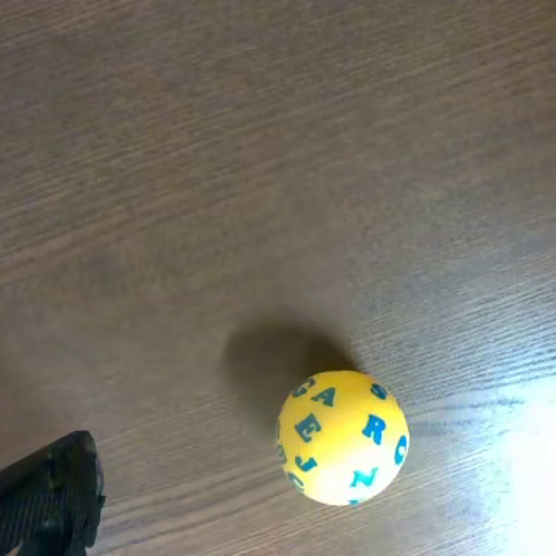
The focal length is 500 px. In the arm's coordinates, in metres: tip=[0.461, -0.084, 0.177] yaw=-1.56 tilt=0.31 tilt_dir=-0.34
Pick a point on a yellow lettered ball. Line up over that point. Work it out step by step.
Yellow lettered ball: pixel (342, 431)
Going straight down, the gripper lands at: (305, 295)
Offset right in the image: about 0.014 m
Offset up in the image: about -0.053 m
Image right, in the arm's axes = (cos(yaw), sin(yaw)) = (cos(-1.56), sin(-1.56)) = (0.011, -1.000)
Image up, in the arm's axes = (-sin(yaw), cos(yaw)) = (1.000, 0.011)
Move = offset right * image right + offset up * image up = 0.014 * (0.011, -1.000) + (-0.053) * (1.000, 0.011) = (-0.053, -0.015) m
New position = tip + move = (0.461, -0.084) + (-0.053, -0.015) = (0.408, -0.099) m
Length of the move = sqrt((-0.053)^2 + (-0.015)^2) = 0.055 m
Lined up before moving (within 0.02 m)? 0.055 >= 0.02, so no
